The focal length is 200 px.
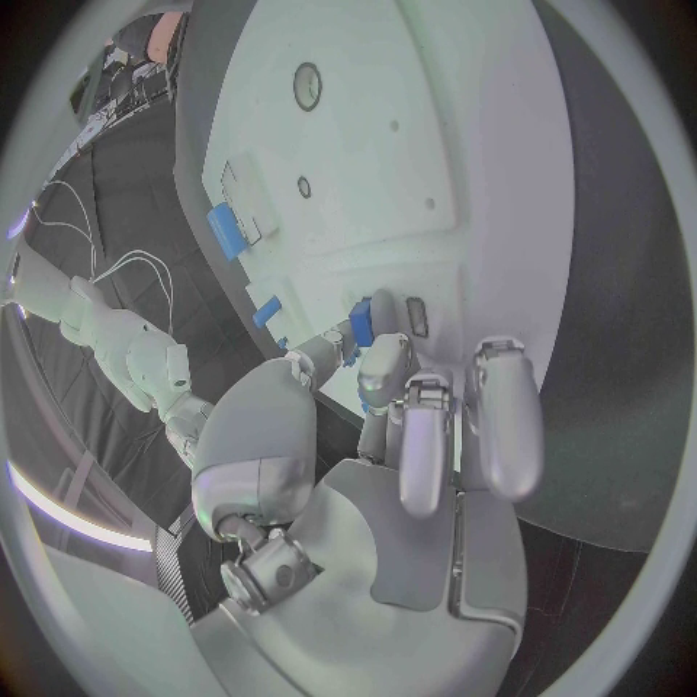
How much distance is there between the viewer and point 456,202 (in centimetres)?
6.8

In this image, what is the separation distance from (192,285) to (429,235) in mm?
1083

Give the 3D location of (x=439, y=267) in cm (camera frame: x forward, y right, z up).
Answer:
(8.9, 4.3, 3.3)

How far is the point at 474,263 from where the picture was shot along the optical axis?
0.260 feet

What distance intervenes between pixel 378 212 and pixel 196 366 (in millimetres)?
1122

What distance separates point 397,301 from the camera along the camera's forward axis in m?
0.12

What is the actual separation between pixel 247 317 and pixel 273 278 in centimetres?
35.3

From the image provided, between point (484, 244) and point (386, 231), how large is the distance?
1.89 inches

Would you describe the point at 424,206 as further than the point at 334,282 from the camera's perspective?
No

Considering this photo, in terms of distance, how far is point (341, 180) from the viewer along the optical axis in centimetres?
9.3

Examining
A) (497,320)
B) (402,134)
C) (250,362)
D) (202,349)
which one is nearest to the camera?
(402,134)

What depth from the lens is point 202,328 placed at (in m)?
0.85

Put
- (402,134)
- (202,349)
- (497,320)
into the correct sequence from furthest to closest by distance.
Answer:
(202,349), (497,320), (402,134)

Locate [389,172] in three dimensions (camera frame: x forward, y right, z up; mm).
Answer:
(75, 17, 65)

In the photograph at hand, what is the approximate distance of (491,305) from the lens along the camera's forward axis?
8.4 centimetres

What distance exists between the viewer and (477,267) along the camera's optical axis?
0.08 metres

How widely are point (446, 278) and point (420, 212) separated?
0.03 m

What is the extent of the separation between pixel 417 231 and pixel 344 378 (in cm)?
19.8

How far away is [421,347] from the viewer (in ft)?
0.41

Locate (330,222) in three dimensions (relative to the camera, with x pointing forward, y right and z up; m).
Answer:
(0.116, -0.014, 0.065)

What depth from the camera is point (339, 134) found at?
0.08 metres

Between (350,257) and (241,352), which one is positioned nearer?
(350,257)

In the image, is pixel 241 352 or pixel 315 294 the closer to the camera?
pixel 315 294
